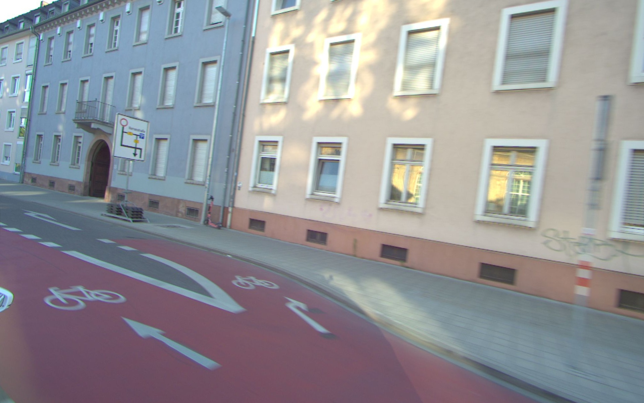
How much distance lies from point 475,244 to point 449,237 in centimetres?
69

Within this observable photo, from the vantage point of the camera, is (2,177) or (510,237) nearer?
(510,237)

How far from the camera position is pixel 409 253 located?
385 inches

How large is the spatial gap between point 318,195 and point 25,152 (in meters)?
25.9

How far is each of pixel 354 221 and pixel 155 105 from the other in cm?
1246

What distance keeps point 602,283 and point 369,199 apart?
6.10 meters

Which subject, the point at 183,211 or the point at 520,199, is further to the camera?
the point at 183,211

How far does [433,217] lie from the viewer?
955 cm

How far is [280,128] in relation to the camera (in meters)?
12.7

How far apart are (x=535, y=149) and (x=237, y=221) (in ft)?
34.3

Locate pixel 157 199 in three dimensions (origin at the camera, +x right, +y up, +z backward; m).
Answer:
(-8.17, 0.51, -16.26)

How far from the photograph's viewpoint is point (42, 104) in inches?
950

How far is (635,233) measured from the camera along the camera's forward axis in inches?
292

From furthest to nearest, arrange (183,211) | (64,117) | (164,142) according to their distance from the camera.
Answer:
(64,117)
(164,142)
(183,211)

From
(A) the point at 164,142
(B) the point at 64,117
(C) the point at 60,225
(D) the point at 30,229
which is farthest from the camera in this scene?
(B) the point at 64,117

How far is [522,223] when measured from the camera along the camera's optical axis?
8360 millimetres

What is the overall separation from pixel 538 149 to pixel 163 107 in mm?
15936

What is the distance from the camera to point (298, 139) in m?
12.2

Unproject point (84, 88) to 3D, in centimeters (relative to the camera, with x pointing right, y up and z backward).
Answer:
(-1524, 751, -2114)

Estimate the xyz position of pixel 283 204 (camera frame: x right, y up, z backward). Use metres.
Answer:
(-1.48, 0.24, -12.40)

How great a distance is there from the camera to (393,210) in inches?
400

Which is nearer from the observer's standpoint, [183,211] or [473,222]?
[473,222]

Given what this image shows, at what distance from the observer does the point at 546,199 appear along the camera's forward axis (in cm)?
817
